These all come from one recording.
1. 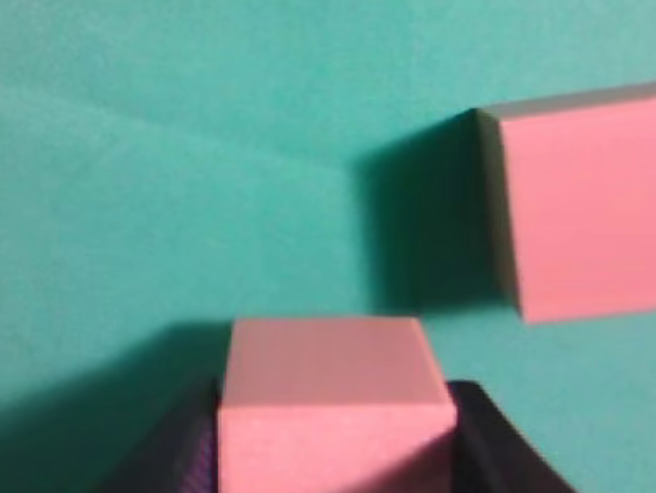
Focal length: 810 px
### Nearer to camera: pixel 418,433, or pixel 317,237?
Pixel 418,433.

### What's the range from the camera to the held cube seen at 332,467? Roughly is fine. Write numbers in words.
Ten centimetres.

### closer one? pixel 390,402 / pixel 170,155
Pixel 390,402.

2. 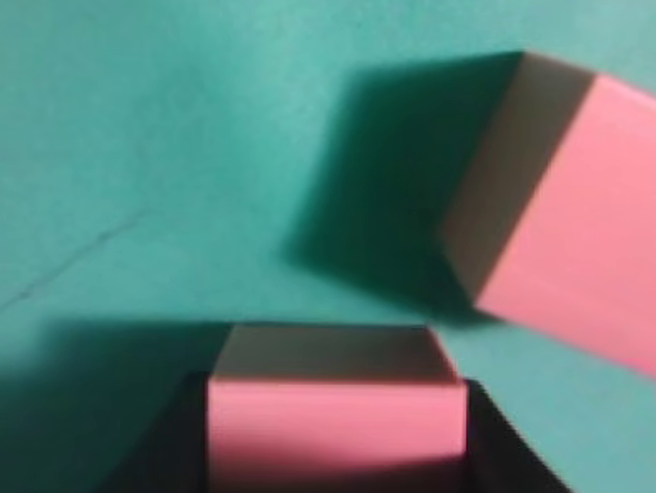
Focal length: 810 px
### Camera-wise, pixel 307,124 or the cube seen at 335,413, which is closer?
The cube seen at 335,413.

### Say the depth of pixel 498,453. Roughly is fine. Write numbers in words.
Nine centimetres.

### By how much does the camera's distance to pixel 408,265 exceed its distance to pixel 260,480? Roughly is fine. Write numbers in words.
Three centimetres.

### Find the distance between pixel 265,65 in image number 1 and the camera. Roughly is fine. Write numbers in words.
Fourteen centimetres.

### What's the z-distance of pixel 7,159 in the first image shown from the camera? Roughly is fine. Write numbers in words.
Fifteen centimetres.

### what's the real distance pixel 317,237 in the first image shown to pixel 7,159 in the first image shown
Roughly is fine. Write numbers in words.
Six centimetres.

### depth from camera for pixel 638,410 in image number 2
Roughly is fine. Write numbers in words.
Thirteen centimetres.

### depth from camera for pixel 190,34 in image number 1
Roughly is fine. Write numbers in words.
Fourteen centimetres.

